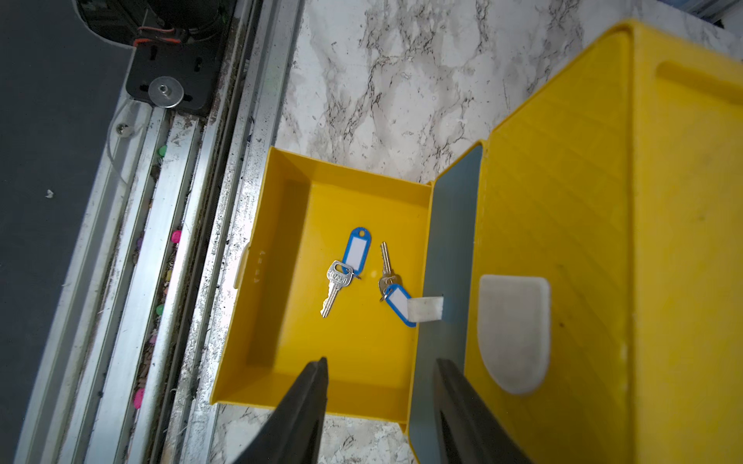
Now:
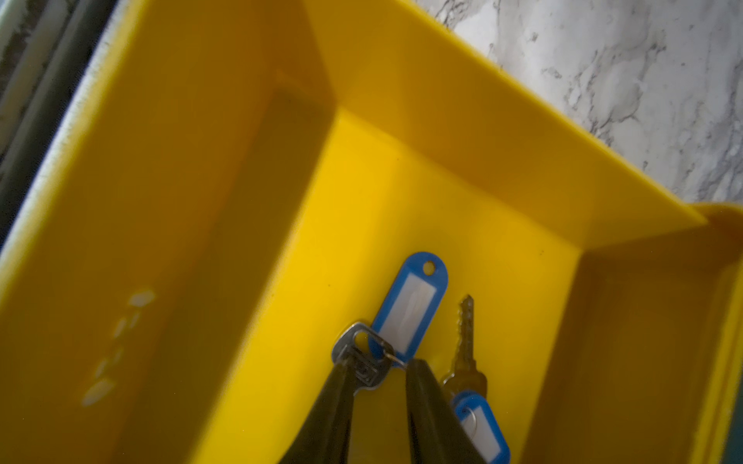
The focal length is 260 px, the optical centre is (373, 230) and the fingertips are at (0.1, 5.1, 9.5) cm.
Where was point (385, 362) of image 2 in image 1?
[350, 274]
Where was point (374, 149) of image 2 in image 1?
[329, 192]
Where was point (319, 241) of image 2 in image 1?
[314, 232]
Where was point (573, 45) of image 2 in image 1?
[416, 117]
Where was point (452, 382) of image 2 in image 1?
[383, 280]
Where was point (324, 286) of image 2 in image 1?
[319, 249]
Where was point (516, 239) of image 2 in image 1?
[403, 212]
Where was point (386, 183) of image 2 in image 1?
[337, 203]
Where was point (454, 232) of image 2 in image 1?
[371, 216]
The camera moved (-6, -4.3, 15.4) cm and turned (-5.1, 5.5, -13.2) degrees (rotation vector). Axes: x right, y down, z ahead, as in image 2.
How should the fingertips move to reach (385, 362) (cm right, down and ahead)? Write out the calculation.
Same point in image 1: (350, 274)
Lens distortion: small
Without the rotation = (350, 274) rotated by (5.1, -5.5, 13.2) degrees = (318, 242)
Disparity in y = 242 - 362 = -120 px
Pixels from centre = 242 - 230 = 12 px
Depth = (focal length * move down - pixels from centre * move ahead) / disparity = (260 * (-4.3) - 12 * 15.4) / (-120) = (-1118 - 184.8) / (-120) = -1302.8 / (-120) = 10.9 cm
Right of the camera ≈ 0.5 cm
Down from the camera ≈ 5.1 cm
Offset = (right, down, depth) - fingertips = (0.5, 5.1, 10.9) - (0.1, 5.1, 9.5) = (0.4, 0.0, 1.4) cm
If I closed now, would that point be between the fingertips? maybe
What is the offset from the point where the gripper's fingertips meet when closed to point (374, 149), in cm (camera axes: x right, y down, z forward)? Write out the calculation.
Same point in image 1: (329, 192)
Lens distortion: small
Without the rotation = (329, 192) rotated by (5.1, -5.5, 13.2) degrees = (315, 155)
Disparity in x = 315 - 374 = -59 px
Pixels from centre = 315 - 373 = -58 px
Depth = (focal length * move right - pixels from centre * move ahead) / disparity = (260 * (-6) - (-58) * 15.4) / (-59) = (-1560 - (-893.2)) / (-59) = -666.8 / (-59) = 11.3 cm
Right of the camera ≈ 0.0 cm
Down from the camera ≈ -3.3 cm
Offset = (right, down, depth) - fingertips = (0.0, -3.3, 11.3) - (0.1, 5.1, 9.5) = (-0.1, -8.4, 1.8) cm
If I closed now, would that point be between the fingertips? no
